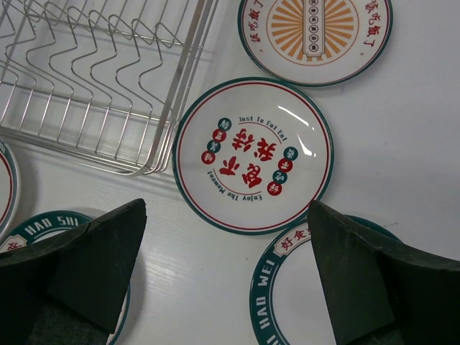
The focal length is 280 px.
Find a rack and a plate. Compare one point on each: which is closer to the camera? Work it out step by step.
Rack: at (98, 73), depth: about 41.4 cm
Plate: at (253, 151), depth: about 37.0 cm
Compare the depths: 37.0 < 41.4
Closer: plate
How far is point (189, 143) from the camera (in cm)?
37.3
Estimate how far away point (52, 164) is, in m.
0.400
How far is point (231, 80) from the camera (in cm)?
37.2
